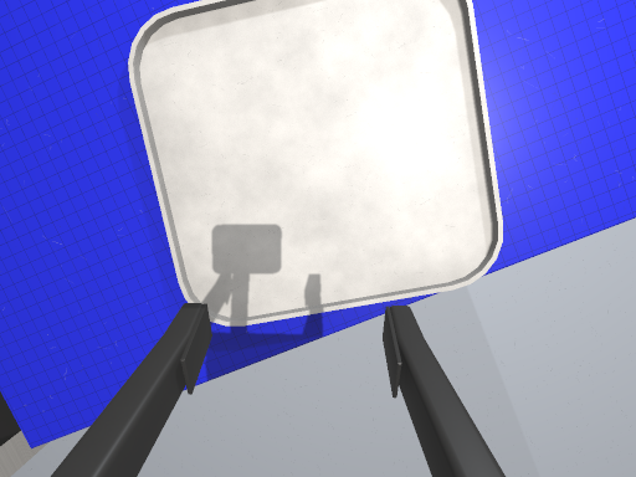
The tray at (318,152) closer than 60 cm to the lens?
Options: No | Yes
Yes
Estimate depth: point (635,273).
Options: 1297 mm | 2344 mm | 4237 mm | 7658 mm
1297 mm
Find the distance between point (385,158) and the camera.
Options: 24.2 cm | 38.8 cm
38.8 cm
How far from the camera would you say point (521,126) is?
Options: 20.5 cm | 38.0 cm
38.0 cm
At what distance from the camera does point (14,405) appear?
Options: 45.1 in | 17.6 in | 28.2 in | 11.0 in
17.6 in
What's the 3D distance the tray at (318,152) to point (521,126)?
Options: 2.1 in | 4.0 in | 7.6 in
7.6 in
